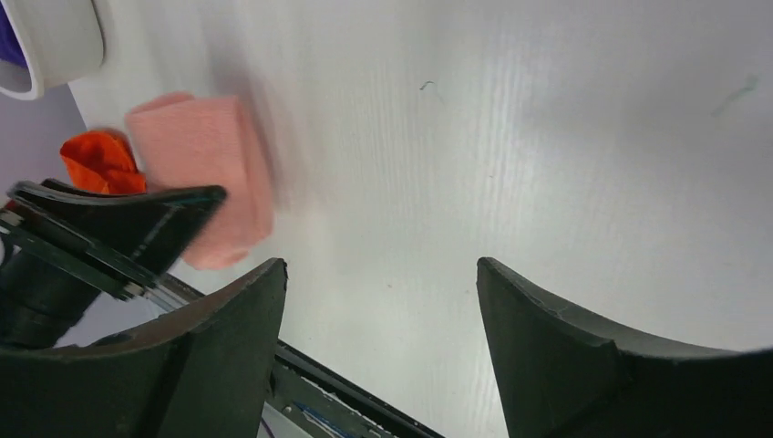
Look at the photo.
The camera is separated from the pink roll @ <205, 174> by 295 millimeters.
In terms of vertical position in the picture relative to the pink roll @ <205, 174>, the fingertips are further down.
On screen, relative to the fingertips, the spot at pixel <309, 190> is higher.
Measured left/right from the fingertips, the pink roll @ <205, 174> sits 133 millimeters to the left.
